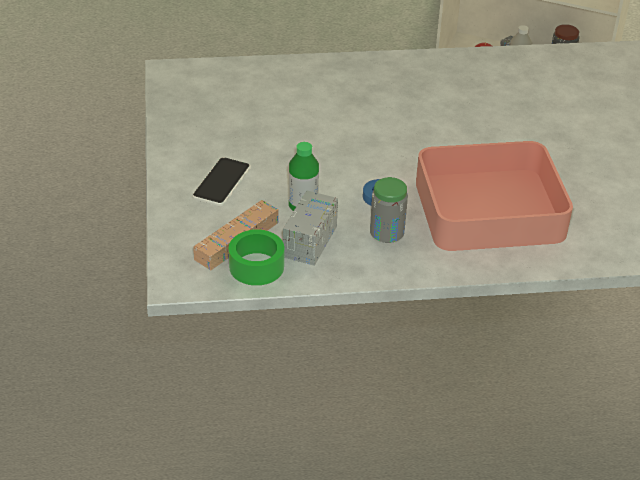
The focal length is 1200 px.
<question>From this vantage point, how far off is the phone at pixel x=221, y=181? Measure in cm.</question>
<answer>About 241cm</answer>
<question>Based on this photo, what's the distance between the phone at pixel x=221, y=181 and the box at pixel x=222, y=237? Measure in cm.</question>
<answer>About 21cm</answer>
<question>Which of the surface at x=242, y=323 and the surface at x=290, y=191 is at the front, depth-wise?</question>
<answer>The surface at x=290, y=191</answer>
